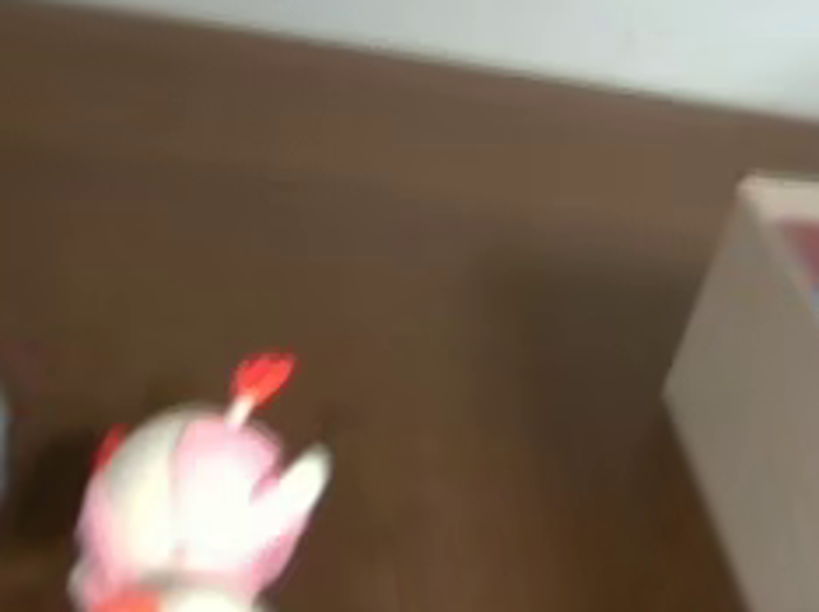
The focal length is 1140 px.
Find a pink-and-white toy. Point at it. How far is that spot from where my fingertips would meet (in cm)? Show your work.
Where the fingertips would meet: pixel (385, 562), depth ≈ 9.5 cm
Pink-and-white toy: pixel (194, 505), depth ≈ 27.4 cm
Forward = object depth - fingertip depth = 27.4 - 9.5 = 17.9 cm
Right of the fingertips ≈ -4.8 cm
Down from the fingertips ≈ 5.0 cm
Straight-line distance = sqrt(forward^2 + right^2 + down^2) = sqrt(17.9^2 + (-4.8)^2 + 5.0^2) = 19.2 cm
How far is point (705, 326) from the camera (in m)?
0.385
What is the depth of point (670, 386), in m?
0.411
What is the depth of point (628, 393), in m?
0.412
